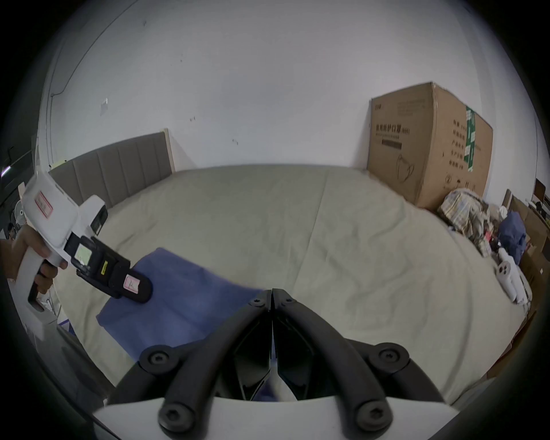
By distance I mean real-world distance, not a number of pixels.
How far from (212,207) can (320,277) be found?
0.384 metres

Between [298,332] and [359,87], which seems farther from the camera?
[359,87]

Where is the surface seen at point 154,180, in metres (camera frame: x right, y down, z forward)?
(-0.848, -0.285, 0.926)

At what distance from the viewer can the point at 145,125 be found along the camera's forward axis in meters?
0.966

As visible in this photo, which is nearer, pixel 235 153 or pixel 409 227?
pixel 409 227

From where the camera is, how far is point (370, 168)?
35.87 inches

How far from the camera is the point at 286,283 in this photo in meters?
0.243

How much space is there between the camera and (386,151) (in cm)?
69.4

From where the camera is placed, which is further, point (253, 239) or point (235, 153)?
point (235, 153)

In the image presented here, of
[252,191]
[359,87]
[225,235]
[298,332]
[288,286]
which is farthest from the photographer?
[359,87]

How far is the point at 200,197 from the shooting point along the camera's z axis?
0.570m

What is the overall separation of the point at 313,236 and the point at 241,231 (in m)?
0.164

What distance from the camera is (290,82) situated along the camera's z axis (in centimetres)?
76.2

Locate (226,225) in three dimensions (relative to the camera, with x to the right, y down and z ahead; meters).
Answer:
(-0.123, 0.012, 0.398)

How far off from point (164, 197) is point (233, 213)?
16.13 inches

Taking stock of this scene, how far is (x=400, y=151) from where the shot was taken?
554 mm

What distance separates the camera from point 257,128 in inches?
37.32

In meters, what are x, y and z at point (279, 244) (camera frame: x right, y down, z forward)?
(0.010, 0.049, 0.327)

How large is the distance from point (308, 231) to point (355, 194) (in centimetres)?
32.6

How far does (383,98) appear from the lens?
591 millimetres

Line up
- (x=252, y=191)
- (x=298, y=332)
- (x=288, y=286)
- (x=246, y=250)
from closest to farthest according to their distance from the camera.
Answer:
(x=298, y=332) → (x=288, y=286) → (x=246, y=250) → (x=252, y=191)

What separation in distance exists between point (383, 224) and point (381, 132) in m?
0.678

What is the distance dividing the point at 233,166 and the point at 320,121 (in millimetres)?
638
